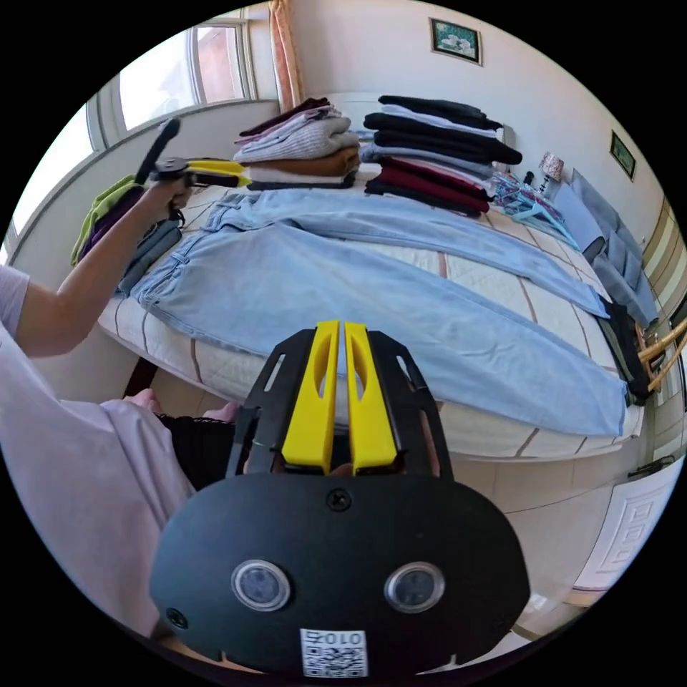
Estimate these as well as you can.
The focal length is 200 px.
how far between the surface at 351,283 and the surface at 179,295
Answer in inches. -> 13
How far does the camera sit from the surface at 525,340? Answer in inches. -> 10
How far away does the surface at 179,295 sit from the point where this was shot? Answer in inches. -> 11
